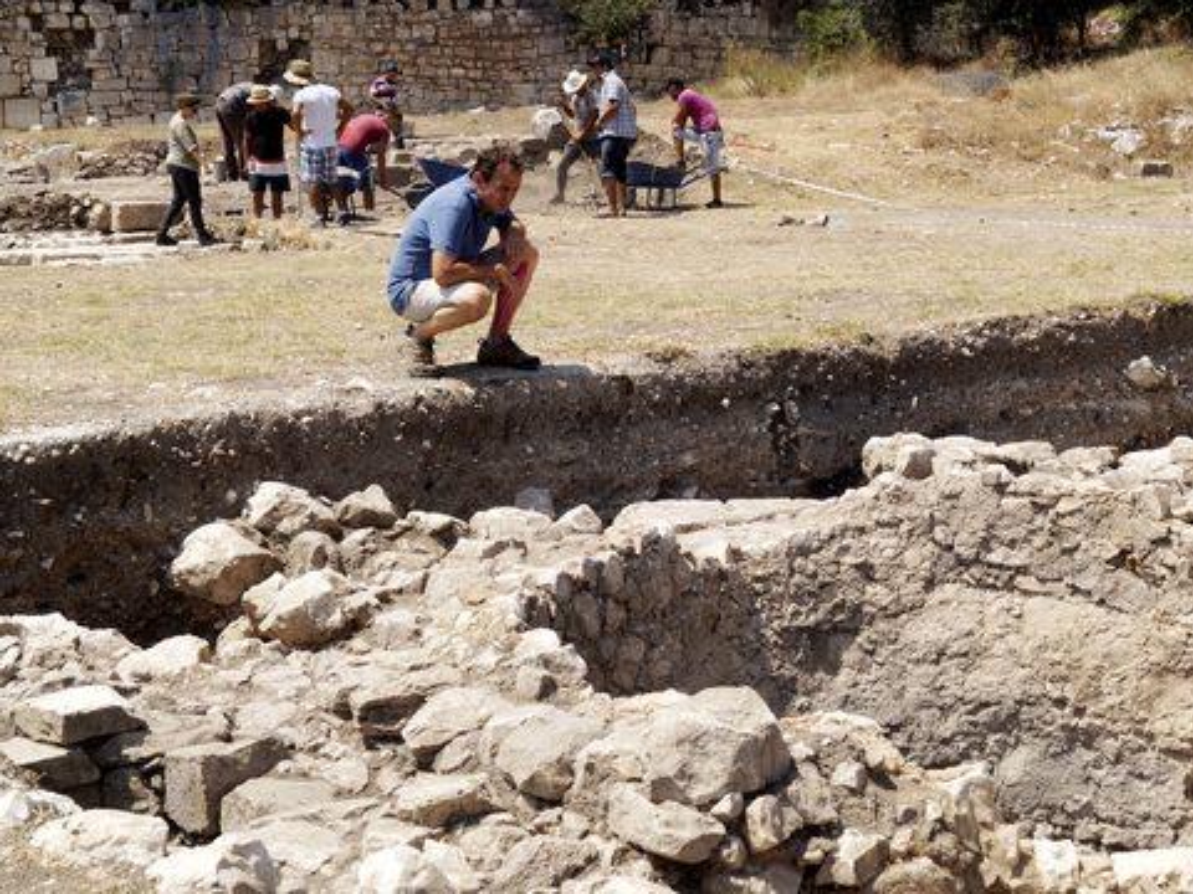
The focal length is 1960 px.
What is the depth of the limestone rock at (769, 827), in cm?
503.5
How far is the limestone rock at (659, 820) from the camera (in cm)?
489.1
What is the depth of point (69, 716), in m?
5.391
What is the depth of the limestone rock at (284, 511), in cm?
750.4
